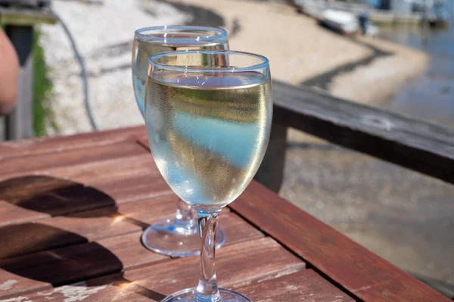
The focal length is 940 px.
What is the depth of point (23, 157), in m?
0.814
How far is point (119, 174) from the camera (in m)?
0.785
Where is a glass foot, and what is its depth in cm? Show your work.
Location: (175, 239)
Endpoints: (141, 237), (225, 241)
Span in pixels = sqrt((225 - 141)**2 + (241 - 237)**2) = 84 px
True span ~ 6.2 cm
Distance = focal length * true span / span in pixels = 940 * 6.2 / 84 = 69.4 cm
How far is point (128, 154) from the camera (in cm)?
82.6
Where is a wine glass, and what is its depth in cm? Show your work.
Location: (143, 48)
Endpoints: (170, 26), (175, 255)
Span in pixels = sqrt((175 - 170)**2 + (255 - 26)**2) = 229 px
True span ~ 17.0 cm
Distance = focal length * true span / span in pixels = 940 * 17.0 / 229 = 69.8 cm
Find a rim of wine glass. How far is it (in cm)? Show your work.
Location: (207, 70)
Endpoints: (148, 60), (268, 62)
Span in pixels = sqrt((268 - 148)**2 + (62 - 60)**2) = 120 px
True span ~ 7.9 cm
Distance = focal length * true span / span in pixels = 940 * 7.9 / 120 = 61.9 cm
